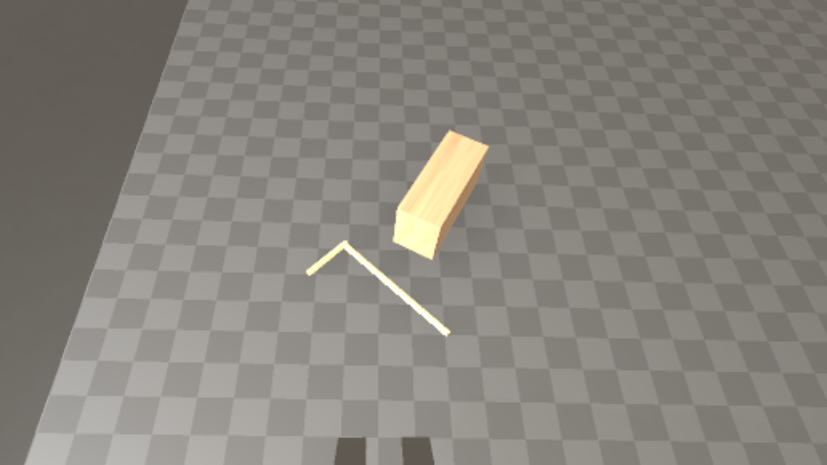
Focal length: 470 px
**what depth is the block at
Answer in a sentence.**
The camera is 22.4 centimeters from the block.

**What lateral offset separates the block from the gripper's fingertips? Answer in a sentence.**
It's 2.7 centimeters right.

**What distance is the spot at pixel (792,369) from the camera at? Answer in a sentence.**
It's roughly 21.6 centimeters from the lens.

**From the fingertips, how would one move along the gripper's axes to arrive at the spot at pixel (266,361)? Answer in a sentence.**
Move 5.2 centimeters left, 1.1 centimeters up and 5.8 centimeters forward.

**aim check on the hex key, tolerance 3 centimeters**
No

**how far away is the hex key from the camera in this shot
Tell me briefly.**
Close to 22.9 centimeters.

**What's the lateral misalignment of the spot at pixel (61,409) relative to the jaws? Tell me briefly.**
Estimate: 13.4 centimeters left.

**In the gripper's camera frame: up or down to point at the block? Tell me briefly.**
Needs to go up.

